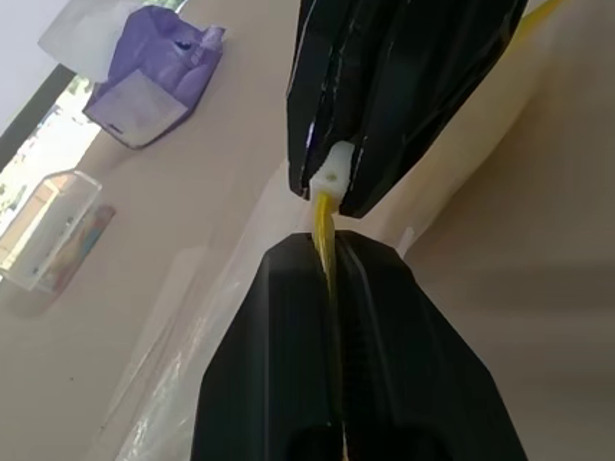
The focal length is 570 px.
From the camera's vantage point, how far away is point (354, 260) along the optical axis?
8.3 cm

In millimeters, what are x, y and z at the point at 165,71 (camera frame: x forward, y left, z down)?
(417, 106, -120)

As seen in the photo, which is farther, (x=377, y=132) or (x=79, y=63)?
(x=79, y=63)

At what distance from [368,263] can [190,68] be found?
37.8 centimetres

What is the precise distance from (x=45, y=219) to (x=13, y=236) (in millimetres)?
29

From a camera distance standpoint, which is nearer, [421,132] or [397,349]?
[397,349]

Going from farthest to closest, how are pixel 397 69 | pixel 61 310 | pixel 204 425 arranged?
pixel 61 310
pixel 397 69
pixel 204 425

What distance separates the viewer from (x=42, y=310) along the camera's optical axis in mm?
397

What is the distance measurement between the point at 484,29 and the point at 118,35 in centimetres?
40.3

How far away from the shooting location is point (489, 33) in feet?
0.32

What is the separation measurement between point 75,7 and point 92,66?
0.155 ft

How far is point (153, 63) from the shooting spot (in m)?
0.41

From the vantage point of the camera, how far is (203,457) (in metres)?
0.06

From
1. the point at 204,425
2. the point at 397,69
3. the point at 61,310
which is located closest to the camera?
the point at 204,425

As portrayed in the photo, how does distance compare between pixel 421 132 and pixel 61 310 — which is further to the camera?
pixel 61 310

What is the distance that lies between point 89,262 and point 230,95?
0.497ft

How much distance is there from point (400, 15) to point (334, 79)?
0.052ft

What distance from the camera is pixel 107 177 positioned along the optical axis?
1.547 ft

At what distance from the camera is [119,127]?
44.4 centimetres

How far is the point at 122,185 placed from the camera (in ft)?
1.42

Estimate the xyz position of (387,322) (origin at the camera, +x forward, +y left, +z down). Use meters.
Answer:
(0.070, -0.010, 0.011)

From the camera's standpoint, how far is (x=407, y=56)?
0.10 metres

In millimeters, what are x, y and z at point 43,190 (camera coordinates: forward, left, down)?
(422, 202, -31)
